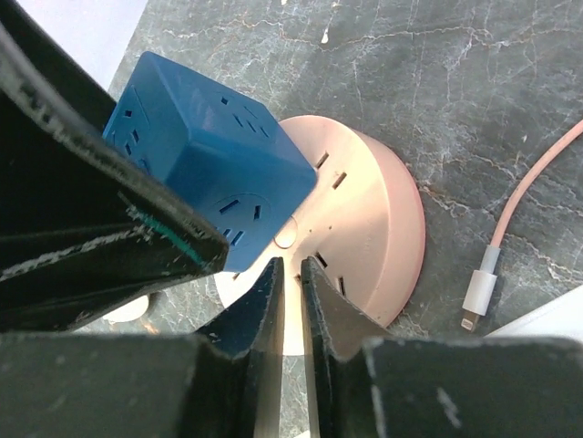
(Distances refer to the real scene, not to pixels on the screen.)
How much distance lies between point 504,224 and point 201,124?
107mm

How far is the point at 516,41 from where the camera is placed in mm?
141

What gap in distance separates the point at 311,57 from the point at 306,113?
0.103 feet

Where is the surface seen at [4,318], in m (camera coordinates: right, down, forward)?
(-0.069, 0.024, 0.095)

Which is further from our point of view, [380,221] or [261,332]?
[380,221]

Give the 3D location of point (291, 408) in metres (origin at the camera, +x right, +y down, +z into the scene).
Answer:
(0.000, 0.091, 0.188)

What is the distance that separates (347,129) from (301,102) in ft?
0.220

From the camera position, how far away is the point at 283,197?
0.501ft

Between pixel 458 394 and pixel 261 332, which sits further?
pixel 261 332

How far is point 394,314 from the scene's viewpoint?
15.4cm

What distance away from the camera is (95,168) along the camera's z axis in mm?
85

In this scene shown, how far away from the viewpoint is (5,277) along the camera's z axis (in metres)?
0.088

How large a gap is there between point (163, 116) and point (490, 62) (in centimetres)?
12.0

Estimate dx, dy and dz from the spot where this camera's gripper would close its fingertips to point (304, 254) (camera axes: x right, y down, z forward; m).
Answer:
(0.004, -0.003, 0.008)

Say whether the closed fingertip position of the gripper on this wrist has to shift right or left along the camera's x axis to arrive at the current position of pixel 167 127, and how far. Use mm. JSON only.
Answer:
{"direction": "left", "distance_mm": 40}

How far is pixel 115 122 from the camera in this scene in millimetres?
150

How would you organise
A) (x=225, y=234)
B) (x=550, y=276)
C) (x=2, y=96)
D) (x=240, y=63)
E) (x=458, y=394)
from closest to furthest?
(x=458, y=394), (x=2, y=96), (x=550, y=276), (x=225, y=234), (x=240, y=63)

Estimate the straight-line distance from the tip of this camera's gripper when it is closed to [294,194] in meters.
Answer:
0.027

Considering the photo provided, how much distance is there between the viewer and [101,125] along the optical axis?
0.168 m

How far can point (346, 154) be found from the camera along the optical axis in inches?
5.91

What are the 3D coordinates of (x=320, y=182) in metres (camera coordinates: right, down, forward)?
(0.011, -0.014, 0.156)

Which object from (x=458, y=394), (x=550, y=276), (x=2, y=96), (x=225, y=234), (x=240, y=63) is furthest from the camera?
(x=240, y=63)

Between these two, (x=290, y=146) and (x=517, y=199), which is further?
(x=290, y=146)

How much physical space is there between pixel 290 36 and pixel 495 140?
0.440ft

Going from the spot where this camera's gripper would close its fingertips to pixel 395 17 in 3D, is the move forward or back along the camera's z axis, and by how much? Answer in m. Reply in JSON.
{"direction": "forward", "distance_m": 0.028}

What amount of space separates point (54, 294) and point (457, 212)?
0.133 metres

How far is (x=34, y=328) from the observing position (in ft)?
0.330
